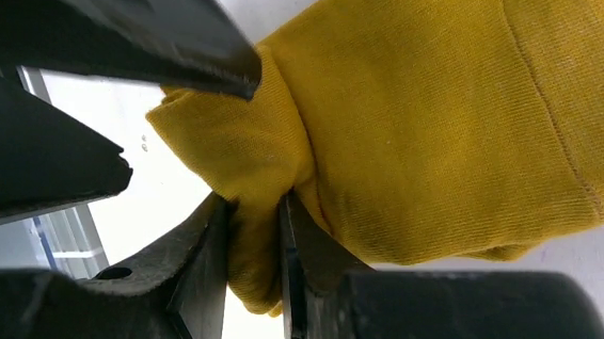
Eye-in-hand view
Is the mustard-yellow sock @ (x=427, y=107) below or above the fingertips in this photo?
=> Above
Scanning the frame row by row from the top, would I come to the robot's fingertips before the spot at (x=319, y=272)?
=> Yes
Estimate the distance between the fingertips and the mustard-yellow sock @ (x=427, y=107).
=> Roughly 6.6 cm
